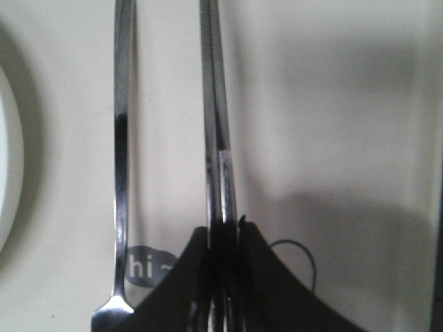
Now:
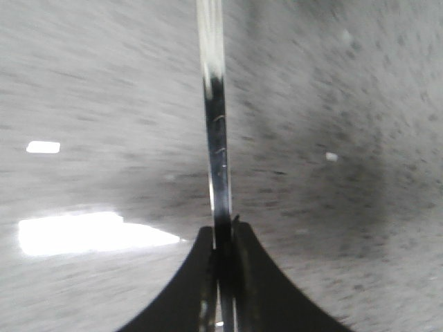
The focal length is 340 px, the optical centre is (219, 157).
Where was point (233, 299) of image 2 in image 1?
on the gripper
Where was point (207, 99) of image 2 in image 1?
moved
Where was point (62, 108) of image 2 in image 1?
out of view
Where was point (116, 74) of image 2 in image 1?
out of view
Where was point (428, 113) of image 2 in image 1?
out of view
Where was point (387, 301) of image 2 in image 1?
out of view
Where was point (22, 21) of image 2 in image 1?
out of view
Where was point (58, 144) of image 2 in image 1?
out of view
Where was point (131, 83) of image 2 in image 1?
out of view
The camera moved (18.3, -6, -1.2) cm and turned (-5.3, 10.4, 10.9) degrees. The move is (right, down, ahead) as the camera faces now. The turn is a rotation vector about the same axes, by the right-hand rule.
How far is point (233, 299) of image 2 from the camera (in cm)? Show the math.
Match in image 1: it moves with the camera, so can't triangulate
Depth ~ 9.9 cm
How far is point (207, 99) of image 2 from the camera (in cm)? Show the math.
Match in image 1: it moved, so can't triangulate
Depth ~ 9.3 cm
